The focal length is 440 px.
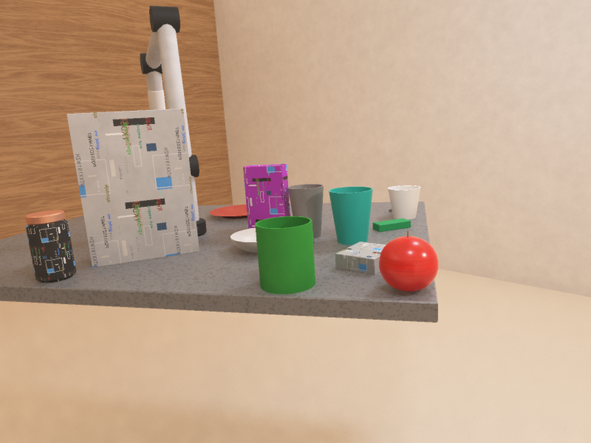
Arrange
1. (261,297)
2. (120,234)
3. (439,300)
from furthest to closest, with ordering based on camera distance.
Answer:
(439,300) > (120,234) > (261,297)

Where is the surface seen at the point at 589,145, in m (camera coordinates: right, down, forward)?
(1.605, -0.417, 2.412)

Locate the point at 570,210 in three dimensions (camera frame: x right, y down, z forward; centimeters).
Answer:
(157.9, -6.1, 253.8)

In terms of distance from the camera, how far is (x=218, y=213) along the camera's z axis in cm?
127.5

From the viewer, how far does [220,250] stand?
91.8cm

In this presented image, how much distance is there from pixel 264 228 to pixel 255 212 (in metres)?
0.35

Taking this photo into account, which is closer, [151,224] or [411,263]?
[411,263]

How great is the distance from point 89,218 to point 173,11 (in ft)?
1.64

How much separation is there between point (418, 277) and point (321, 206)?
1.299ft

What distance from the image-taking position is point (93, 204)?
32.82 inches

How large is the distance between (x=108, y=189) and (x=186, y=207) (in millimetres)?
148

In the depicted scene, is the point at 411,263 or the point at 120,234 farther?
the point at 120,234

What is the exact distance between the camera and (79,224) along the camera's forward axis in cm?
129.9

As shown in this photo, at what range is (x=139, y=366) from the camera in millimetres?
2107

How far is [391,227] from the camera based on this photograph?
0.99 m

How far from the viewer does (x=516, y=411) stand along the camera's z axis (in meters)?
1.62

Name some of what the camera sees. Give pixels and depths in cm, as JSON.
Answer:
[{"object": "cup", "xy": [308, 204], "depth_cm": 94.0}, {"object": "block", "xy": [391, 224], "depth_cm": 99.1}, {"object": "box", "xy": [134, 184], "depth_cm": 85.3}]

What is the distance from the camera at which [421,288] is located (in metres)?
0.62
